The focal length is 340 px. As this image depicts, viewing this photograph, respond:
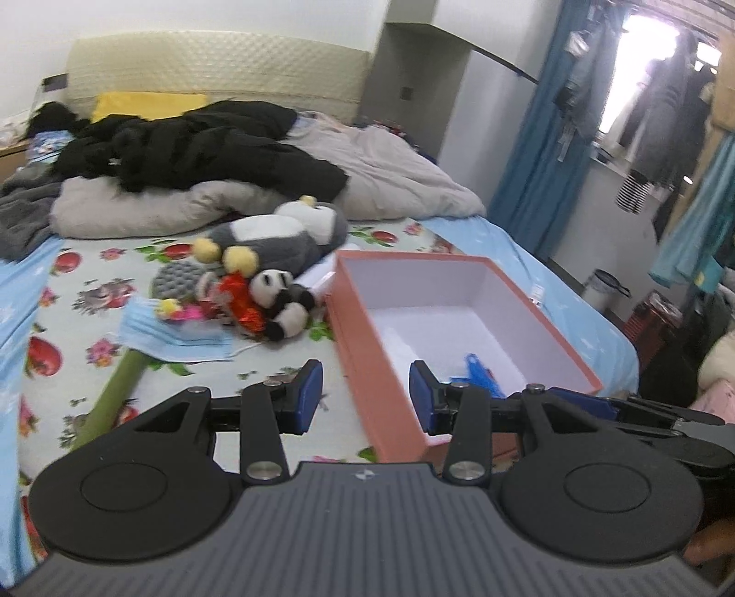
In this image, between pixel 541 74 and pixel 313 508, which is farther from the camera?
pixel 541 74

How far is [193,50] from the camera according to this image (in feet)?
4.441

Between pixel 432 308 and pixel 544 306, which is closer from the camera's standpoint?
pixel 432 308

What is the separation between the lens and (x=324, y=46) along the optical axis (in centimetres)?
168.8

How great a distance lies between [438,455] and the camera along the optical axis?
0.299 metres

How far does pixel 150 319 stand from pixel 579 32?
2466mm

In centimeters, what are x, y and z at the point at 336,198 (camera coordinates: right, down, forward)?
(-7.6, -22.5, 83.6)

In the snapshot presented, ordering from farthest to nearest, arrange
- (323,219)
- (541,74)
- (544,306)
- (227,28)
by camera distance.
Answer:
(541,74), (227,28), (544,306), (323,219)

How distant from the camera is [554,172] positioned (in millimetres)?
2111

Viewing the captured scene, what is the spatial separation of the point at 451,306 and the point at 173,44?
6.243 ft

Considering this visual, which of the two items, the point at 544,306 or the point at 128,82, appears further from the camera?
the point at 128,82

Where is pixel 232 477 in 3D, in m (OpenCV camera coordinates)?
(-0.027, 0.038, 0.057)

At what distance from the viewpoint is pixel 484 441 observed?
7.0 cm

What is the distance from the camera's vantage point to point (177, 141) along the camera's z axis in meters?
0.679

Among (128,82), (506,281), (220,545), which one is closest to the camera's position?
(220,545)

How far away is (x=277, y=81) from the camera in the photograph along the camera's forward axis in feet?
5.562

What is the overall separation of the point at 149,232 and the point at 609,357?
110.9cm

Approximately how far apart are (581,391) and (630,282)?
209.1cm

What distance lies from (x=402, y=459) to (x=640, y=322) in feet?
5.766

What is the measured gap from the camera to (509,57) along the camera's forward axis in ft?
5.780

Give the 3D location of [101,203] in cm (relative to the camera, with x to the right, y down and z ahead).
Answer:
(-61.3, -19.6, 59.9)

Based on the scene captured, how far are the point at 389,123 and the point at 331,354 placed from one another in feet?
6.907

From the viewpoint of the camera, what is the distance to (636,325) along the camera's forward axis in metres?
1.406
